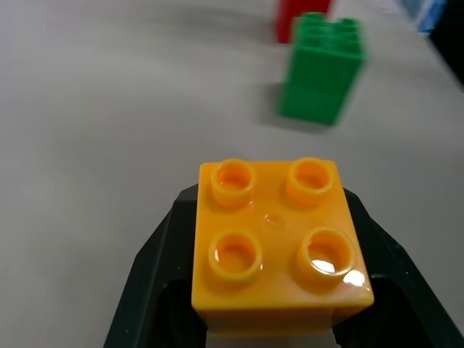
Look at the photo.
**How far is the yellow-orange cube near column 278, row 243 from me, looking through this camera?
A. 0.094 metres
B. 0.039 metres
C. 0.061 metres**
C

**To grasp the green cube near column 320, row 69, what opening width is needed?
A. 0.029 metres
B. 0.051 metres
C. 0.089 metres
D. 0.154 metres**
A

**What distance separates the green cube near column 320, row 69 from the camera?
A. 0.060 metres
B. 0.121 metres**
B

**What is the longest dimension of the green cube near column 320, row 69?
A. 0.015 metres
B. 0.045 metres
C. 0.009 metres
D. 0.026 metres**
B

